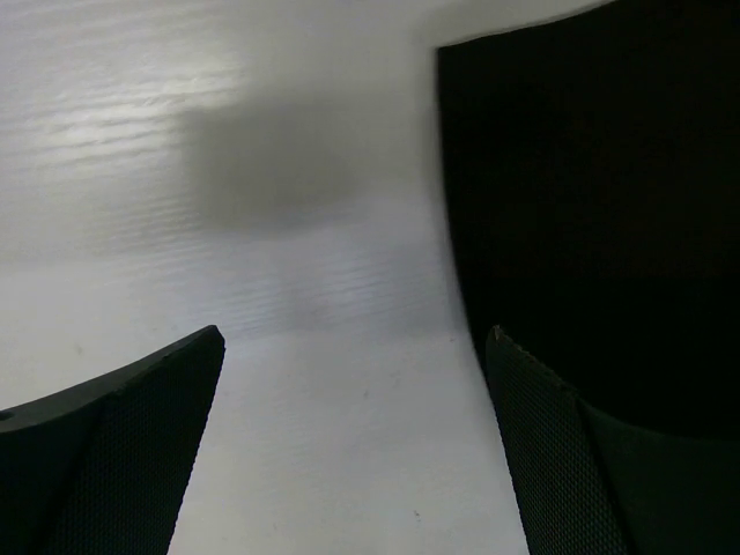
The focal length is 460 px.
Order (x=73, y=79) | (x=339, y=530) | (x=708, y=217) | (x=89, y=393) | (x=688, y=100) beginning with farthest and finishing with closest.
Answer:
(x=339, y=530) > (x=708, y=217) > (x=688, y=100) > (x=73, y=79) > (x=89, y=393)

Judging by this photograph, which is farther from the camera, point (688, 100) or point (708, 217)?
point (708, 217)

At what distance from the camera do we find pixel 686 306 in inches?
9.44

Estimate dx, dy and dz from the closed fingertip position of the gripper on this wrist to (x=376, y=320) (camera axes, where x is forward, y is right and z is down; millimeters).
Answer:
(63, 9, 2)

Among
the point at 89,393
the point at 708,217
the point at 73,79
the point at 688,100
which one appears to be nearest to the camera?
the point at 89,393

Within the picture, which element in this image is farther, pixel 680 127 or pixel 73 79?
pixel 680 127

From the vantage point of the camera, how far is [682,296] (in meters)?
0.24

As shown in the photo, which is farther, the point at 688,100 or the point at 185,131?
the point at 688,100

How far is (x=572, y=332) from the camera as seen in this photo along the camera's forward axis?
234mm

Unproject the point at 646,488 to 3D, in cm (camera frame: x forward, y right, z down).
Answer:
(6.1, 3.8, 2.8)

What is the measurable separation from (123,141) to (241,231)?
0.05 meters

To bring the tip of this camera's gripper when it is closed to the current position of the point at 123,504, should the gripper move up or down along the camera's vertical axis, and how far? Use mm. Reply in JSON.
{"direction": "down", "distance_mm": 27}

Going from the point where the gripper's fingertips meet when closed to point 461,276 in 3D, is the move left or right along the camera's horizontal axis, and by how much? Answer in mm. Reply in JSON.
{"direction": "right", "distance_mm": 48}

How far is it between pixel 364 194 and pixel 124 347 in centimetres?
12.2

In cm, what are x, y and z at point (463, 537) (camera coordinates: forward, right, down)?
(29.4, 6.1, 16.7)

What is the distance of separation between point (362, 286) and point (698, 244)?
17.0 centimetres

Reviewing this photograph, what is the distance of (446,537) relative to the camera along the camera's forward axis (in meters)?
0.29

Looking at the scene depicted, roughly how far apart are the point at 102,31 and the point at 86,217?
65mm

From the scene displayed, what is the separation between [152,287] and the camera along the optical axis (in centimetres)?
18.6

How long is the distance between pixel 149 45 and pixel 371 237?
0.10 m

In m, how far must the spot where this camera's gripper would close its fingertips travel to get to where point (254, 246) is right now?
0.06

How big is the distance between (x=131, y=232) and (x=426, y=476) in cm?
20.2

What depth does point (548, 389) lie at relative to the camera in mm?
95

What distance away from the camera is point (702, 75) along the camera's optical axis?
188 mm

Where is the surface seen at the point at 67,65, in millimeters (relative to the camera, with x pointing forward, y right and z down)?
(149, -100, -72)

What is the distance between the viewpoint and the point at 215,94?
0.526 feet

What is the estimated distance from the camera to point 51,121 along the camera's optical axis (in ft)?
0.51
